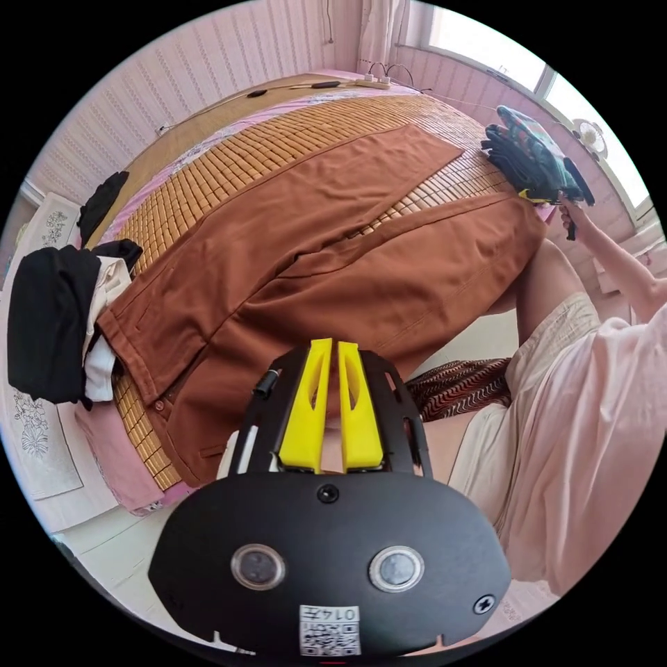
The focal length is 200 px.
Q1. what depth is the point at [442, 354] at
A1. ~29.2 inches

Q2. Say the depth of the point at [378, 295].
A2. ~9.1 inches

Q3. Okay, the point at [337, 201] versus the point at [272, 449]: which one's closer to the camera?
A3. The point at [272, 449]

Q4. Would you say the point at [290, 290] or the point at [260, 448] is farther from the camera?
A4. The point at [290, 290]

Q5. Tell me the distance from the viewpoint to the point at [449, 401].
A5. ~15.1 inches

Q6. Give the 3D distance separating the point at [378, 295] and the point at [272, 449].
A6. ~8.2 inches

